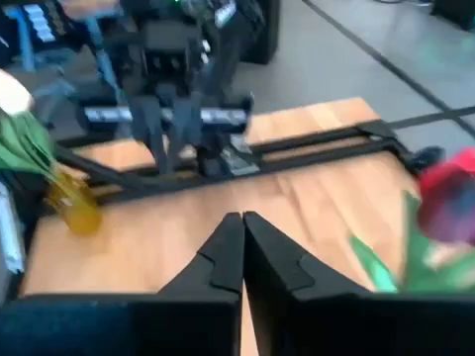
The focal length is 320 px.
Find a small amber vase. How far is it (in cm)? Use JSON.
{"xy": [69, 197], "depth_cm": 52.6}
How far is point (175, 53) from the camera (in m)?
0.315
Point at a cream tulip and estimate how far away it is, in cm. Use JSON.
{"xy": [12, 97], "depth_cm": 36.8}
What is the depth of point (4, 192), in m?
0.553
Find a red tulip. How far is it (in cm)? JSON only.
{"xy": [460, 183], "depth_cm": 17.4}
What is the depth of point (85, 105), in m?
0.336
